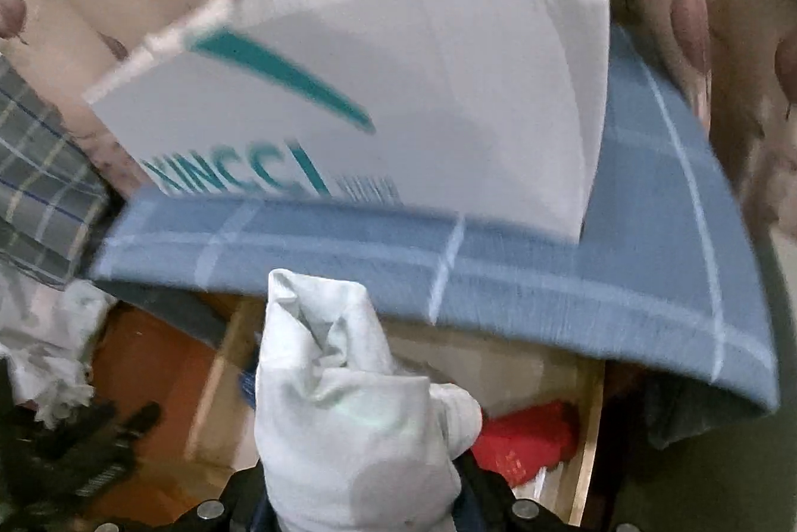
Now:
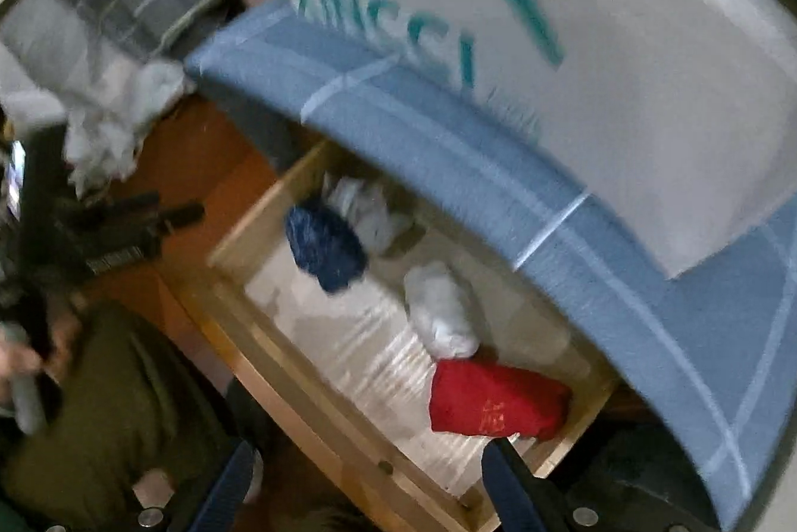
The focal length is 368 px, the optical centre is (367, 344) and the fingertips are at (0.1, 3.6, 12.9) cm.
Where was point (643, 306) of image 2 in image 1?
[563, 279]
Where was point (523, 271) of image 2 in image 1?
[440, 320]
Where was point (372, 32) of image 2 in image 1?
[229, 183]
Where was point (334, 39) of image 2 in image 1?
[204, 204]
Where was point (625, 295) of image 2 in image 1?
[541, 281]
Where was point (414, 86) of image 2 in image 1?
[281, 214]
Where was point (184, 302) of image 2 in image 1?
[179, 498]
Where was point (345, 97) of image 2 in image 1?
[230, 251]
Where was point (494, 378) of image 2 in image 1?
[494, 434]
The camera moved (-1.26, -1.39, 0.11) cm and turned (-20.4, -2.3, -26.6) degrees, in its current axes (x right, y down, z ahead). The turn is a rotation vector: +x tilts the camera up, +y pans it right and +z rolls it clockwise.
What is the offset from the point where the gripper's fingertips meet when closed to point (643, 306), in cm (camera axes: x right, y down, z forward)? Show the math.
In image 1: (563, 279)
Lens distortion: too large to triangulate
Depth ~ 11.3 cm
Right of the camera ~ 10.8 cm
Down from the camera ~ -1.5 cm
Offset = (right, down, depth) - fingertips = (10.8, -1.5, 11.3) - (0.1, 3.6, 12.9) = (10.7, -5.1, -1.6) cm
Between the fingers? no
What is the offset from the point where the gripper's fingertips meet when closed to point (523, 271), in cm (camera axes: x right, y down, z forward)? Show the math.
In image 1: (440, 320)
Lens distortion: too large to triangulate
Depth ~ 12.6 cm
Right of the camera ~ 5.8 cm
Down from the camera ~ -2.7 cm
Offset = (right, down, depth) - fingertips = (5.8, -2.7, 12.6) - (0.1, 3.6, 12.9) = (5.7, -6.3, -0.3) cm
Between the fingers? no
